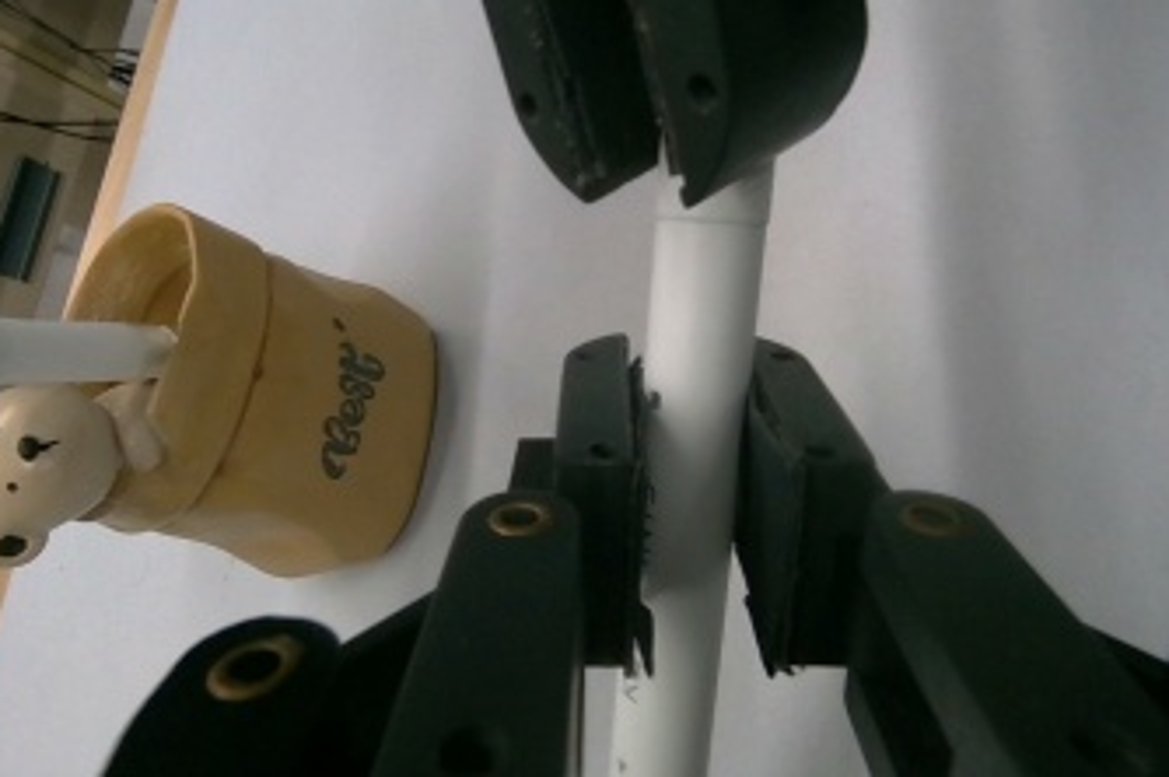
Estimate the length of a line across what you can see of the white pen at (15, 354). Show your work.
Real size ~ 1.0 cm
Opposite edges: (15, 320), (15, 383)
Apparent size = 383 - 320 = 63 px
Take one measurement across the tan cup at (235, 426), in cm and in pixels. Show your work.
Real size ~ 6.9 cm
Opposite edges: (203, 539), (283, 260)
Apparent size = sqrt((283 - 203)**2 + (539 - 260)**2) = 290 px
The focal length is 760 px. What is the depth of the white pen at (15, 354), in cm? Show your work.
Depth = focal length * real size / apparent size = 760 * 1.0 / 63 = 12.1 cm
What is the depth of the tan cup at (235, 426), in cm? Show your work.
Depth = focal length * real size / apparent size = 760 * 6.9 / 290 = 18.1 cm
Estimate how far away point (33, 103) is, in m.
1.32
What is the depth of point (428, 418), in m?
0.21
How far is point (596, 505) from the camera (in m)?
0.07
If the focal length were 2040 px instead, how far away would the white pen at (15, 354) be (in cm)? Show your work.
Depth = focal length * real size / apparent size = 2040 * 1.0 / 63 = 32.4 cm
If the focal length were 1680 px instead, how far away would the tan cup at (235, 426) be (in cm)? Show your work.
Depth = focal length * real size / apparent size = 1680 * 6.9 / 290 = 40.0 cm
